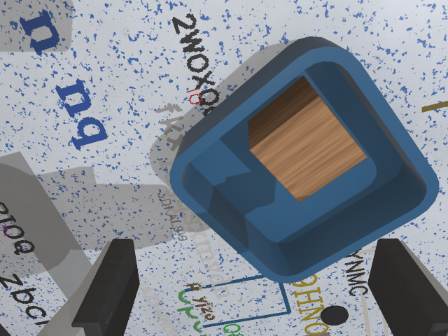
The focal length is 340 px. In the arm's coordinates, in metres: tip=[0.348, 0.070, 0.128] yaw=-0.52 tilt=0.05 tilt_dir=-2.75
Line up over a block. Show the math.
Block: pixel (302, 140)
Going straight down, the gripper lands at: (248, 167)
Offset right in the picture ≈ 0.021 m
Offset up in the picture ≈ 0.033 m
Picture right, in the arm's axes = (cos(yaw), sin(yaw)) = (cos(-0.52), sin(-0.52)) = (0.868, -0.497)
Picture up, in the arm's axes = (-sin(yaw), cos(yaw)) = (0.497, 0.868)
Move = offset right · picture right + offset up · picture up = 0.021 · (0.868, -0.497) + 0.033 · (0.497, 0.868) = (0.035, 0.018) m
New position = tip + move = (0.348, 0.070) + (0.035, 0.018) = (0.383, 0.088) m
Distance to move = √(0.035² + 0.018²) = 0.039 m
Lined up already (within 0.02 m)? 0.039 ≥ 0.02, so no
